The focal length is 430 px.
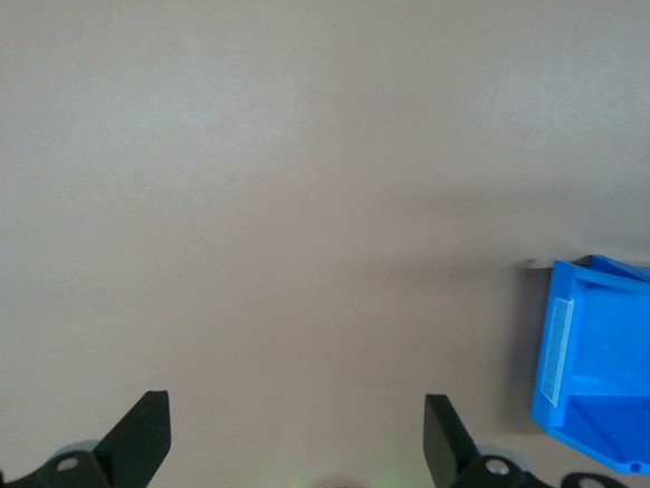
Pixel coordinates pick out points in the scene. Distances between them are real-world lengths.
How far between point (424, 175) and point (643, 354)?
425mm

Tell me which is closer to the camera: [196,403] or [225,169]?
[225,169]

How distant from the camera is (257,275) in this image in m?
0.635

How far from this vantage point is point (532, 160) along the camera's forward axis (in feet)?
1.934

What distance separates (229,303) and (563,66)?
0.560 m

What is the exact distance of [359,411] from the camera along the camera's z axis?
2.202ft

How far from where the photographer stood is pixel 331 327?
64.6 centimetres

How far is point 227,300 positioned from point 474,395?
0.405 meters

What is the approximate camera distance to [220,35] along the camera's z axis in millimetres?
575

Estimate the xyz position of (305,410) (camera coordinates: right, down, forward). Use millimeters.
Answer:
(-31, 263, 674)

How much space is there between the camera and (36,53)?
1.930 ft

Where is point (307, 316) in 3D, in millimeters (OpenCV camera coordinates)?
(-26, 109, 644)

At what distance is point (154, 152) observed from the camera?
0.607m

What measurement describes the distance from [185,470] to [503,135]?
714mm

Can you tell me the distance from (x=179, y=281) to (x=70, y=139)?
0.819 feet

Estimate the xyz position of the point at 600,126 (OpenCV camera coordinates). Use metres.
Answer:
(0.368, -0.156, 0.578)

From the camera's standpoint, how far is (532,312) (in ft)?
2.066

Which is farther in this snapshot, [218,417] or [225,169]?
[218,417]

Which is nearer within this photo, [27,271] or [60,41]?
[60,41]

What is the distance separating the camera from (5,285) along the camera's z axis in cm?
65.4

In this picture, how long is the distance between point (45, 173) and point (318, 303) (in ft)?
1.429
